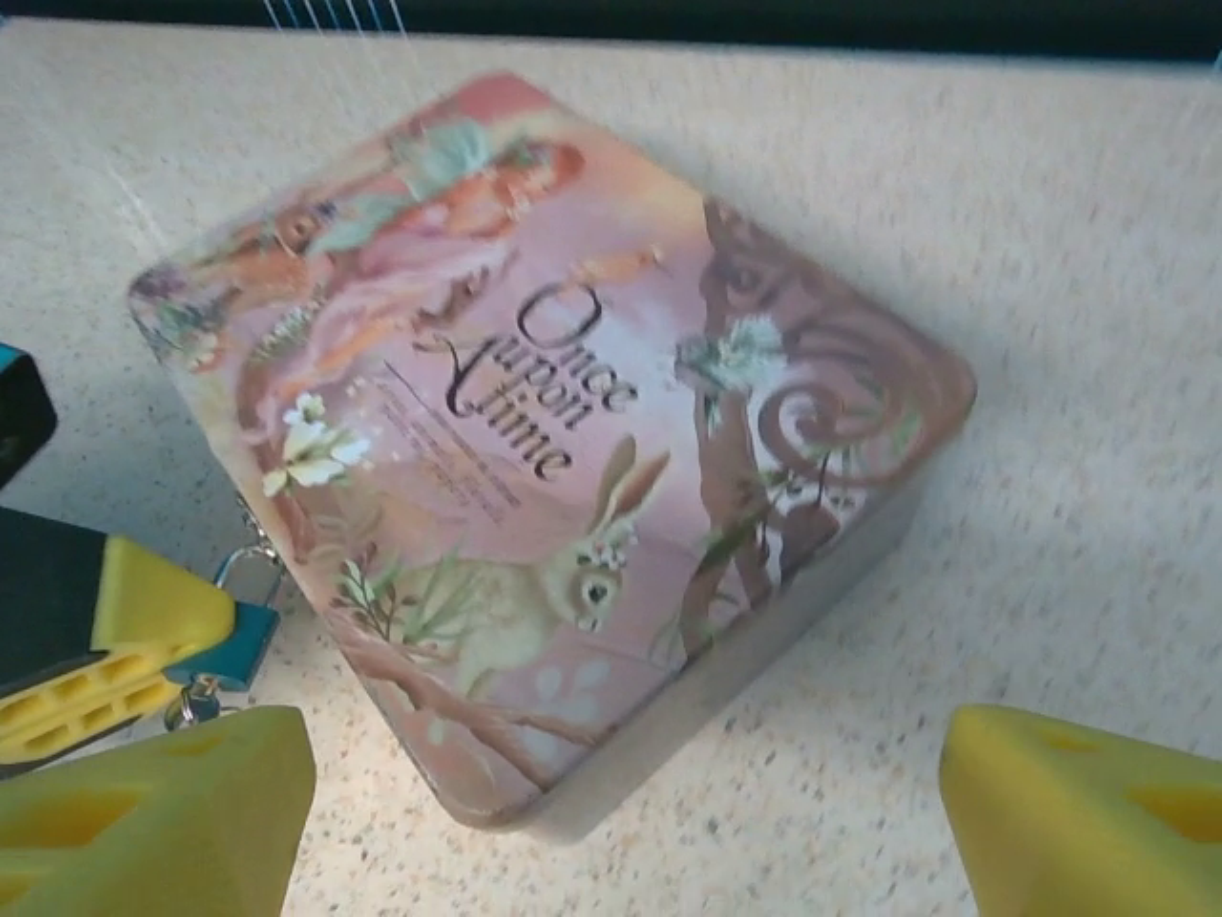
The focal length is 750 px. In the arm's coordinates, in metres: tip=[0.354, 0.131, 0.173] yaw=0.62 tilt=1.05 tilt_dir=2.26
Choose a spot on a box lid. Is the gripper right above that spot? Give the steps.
Box lid: pixel (541, 415)
Spot straight below the gripper: (692, 870)
Offset right in the image ~ -0.033 m
Offset up in the image ~ 0.111 m
Image right, in the arm's axes = (cos(yaw), sin(yaw)) = (cos(0.62), sin(0.62)) = (0.814, 0.581)
Image up, in the arm's axes = (-sin(yaw), cos(yaw)) = (-0.581, 0.814)
Move = offset right * image right + offset up * image up = -0.033 * (0.814, 0.581) + 0.111 * (-0.581, 0.814) = (-0.091, 0.071) m
Goal = tip + move = (0.354, 0.131) + (-0.091, 0.071) = (0.263, 0.202) m
Distance to move = sqrt((-0.091)**2 + 0.071**2) = 0.115 m
Lined up (within 0.02 m)? 0.115 >= 0.02, so no
